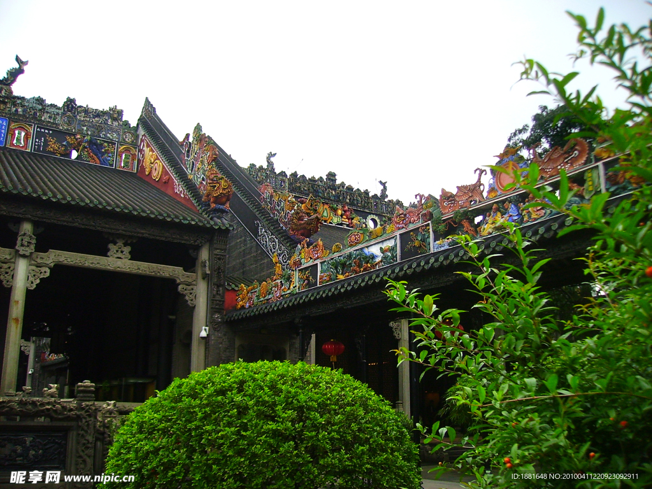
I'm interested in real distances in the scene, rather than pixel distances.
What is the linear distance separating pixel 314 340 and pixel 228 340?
2320 millimetres

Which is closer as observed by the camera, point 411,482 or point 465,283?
point 411,482

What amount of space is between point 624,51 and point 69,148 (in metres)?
18.3

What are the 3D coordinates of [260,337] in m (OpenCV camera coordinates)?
(-1.59, 2.25, 14.11)

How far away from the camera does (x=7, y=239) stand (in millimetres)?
14016

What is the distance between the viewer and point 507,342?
2.31m

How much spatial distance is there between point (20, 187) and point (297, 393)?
31.0 ft

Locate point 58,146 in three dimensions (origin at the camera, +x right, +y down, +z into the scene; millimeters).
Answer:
(-8059, -2968, 17516)

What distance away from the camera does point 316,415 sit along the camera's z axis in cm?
441

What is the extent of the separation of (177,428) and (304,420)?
101cm

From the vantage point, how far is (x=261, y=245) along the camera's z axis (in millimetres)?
15188

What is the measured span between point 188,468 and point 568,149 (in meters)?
5.16

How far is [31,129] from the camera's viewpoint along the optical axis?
17188 mm

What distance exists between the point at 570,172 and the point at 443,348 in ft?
15.1

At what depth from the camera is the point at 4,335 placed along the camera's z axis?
48.1 ft

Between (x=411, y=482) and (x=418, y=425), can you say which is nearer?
(x=418, y=425)

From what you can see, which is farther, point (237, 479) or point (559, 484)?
point (237, 479)

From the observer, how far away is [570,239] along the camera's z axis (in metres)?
6.38

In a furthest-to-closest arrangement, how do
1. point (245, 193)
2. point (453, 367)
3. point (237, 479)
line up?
point (245, 193)
point (237, 479)
point (453, 367)

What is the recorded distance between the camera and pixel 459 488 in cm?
734

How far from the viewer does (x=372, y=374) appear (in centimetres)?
1501

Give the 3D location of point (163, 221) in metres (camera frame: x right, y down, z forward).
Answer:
(-3.66, -0.51, 13.11)

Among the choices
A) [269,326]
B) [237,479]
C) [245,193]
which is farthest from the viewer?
[245,193]
